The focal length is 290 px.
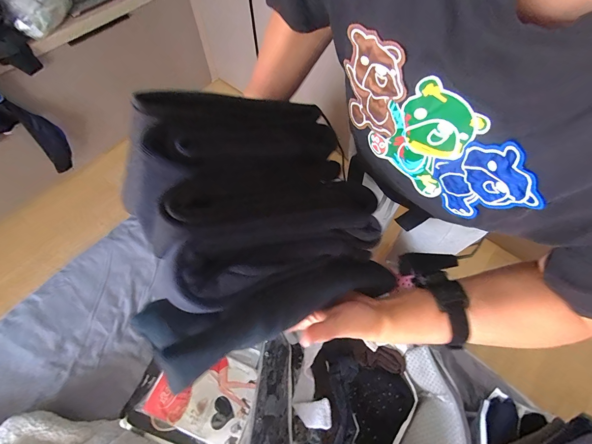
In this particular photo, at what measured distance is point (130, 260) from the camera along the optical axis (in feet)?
2.930

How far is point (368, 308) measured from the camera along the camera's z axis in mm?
336

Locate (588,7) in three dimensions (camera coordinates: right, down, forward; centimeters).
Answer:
(15.2, -11.1, 15.0)

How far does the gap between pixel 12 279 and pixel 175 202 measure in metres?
1.717

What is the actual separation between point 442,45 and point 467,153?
0.097 m

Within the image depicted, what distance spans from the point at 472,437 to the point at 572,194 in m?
0.577

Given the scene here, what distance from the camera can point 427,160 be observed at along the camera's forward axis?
0.291 metres

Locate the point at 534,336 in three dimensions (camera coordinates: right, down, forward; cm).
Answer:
(25.3, 12.2, 30.7)

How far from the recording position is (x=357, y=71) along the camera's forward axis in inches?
11.11

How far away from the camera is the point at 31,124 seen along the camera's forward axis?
55.72 inches

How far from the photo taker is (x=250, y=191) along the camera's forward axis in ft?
0.989

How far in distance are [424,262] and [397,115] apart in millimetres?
186

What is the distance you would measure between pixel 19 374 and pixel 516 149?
3.763 ft

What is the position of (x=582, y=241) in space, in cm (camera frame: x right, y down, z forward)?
(22.7, 1.6, 22.9)

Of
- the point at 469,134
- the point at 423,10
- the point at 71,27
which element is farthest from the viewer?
the point at 71,27

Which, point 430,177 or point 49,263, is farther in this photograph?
point 49,263

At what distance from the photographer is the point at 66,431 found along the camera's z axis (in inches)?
24.56

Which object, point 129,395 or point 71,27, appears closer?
point 129,395

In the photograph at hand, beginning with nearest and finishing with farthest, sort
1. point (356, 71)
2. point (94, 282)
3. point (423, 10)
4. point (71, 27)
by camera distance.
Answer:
point (423, 10), point (356, 71), point (94, 282), point (71, 27)

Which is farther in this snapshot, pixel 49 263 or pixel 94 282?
pixel 49 263

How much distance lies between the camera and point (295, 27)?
38.9 centimetres

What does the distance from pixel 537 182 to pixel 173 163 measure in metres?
0.298

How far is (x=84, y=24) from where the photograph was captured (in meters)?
1.386
